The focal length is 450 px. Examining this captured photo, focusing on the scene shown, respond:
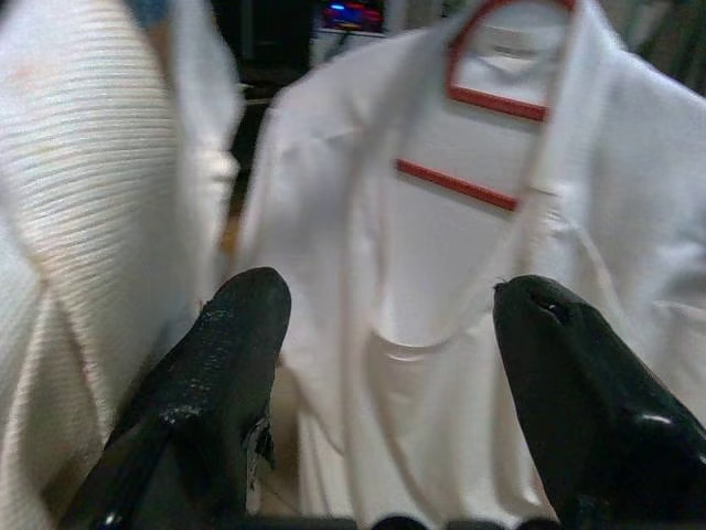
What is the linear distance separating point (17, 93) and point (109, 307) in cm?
3.6

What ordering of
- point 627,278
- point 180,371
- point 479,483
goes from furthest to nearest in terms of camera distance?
point 479,483 > point 627,278 > point 180,371

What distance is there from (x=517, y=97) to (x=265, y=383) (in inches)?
10.41

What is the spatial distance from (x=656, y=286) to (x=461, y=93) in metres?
0.170

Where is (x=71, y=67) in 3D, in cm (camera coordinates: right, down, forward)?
(-4.6, -3.2, 7.2)

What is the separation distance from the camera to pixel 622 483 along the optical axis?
0.061m

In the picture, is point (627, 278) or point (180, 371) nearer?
point (180, 371)

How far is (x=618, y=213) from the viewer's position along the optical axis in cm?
24.3

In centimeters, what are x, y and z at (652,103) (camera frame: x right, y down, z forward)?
(15.1, -8.2, 22.5)

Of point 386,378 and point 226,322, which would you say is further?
point 386,378

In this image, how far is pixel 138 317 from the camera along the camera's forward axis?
0.077 metres

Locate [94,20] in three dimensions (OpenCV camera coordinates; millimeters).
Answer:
(-44, -41, 75)

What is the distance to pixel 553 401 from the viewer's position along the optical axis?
0.248ft

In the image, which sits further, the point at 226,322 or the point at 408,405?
the point at 408,405

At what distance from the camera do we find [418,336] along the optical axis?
14.11 inches

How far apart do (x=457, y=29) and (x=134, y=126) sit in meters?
0.274

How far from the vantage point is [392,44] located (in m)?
0.320

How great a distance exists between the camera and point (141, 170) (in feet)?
0.250

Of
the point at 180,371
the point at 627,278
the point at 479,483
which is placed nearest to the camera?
the point at 180,371

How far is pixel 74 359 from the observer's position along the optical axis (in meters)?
0.066

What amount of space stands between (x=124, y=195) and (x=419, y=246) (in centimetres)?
29.2

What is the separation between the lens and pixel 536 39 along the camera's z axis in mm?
264

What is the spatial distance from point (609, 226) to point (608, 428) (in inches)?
8.65
